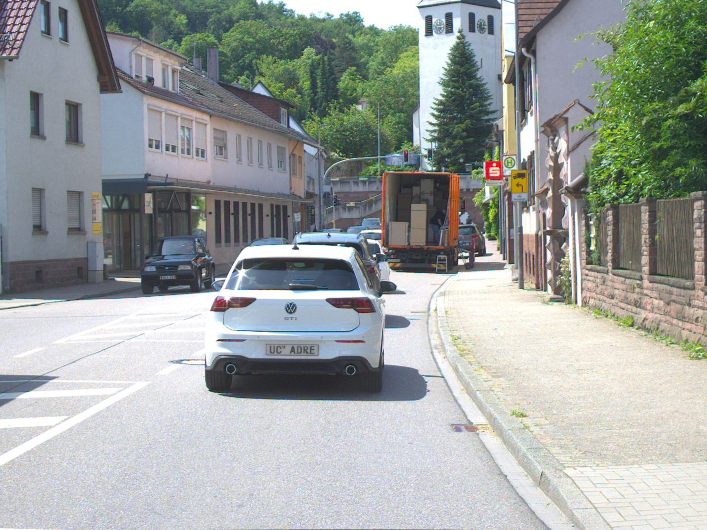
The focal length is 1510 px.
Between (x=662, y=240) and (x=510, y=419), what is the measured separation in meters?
9.33

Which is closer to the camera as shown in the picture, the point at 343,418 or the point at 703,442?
the point at 703,442

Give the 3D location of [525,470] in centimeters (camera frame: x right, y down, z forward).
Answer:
(116, 138, 1024)

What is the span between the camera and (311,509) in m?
8.60

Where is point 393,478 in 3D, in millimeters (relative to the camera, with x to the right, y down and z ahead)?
(252, 1360, 9708)

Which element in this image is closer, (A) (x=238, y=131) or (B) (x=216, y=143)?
(B) (x=216, y=143)

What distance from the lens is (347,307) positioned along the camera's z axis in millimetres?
14224

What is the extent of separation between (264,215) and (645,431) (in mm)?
66328

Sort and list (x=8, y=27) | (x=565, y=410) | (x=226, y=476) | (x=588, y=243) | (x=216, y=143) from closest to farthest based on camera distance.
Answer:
(x=226, y=476), (x=565, y=410), (x=588, y=243), (x=8, y=27), (x=216, y=143)

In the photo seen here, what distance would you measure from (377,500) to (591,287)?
21.0m

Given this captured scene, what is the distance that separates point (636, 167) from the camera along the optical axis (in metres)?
24.4

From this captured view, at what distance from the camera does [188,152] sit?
2418 inches

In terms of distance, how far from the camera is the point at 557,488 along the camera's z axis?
8934 millimetres

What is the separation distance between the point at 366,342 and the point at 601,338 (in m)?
7.28

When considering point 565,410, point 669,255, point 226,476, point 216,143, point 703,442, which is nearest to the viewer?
point 226,476

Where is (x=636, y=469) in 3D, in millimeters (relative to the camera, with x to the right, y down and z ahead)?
(1769, 1271, 9471)

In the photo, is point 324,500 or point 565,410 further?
point 565,410

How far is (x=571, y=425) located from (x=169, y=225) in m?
49.1

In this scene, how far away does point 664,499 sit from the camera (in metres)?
8.42

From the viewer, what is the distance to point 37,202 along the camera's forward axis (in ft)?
148

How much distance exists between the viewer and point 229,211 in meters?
69.9

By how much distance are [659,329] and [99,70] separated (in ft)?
110

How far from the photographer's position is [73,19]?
4825cm
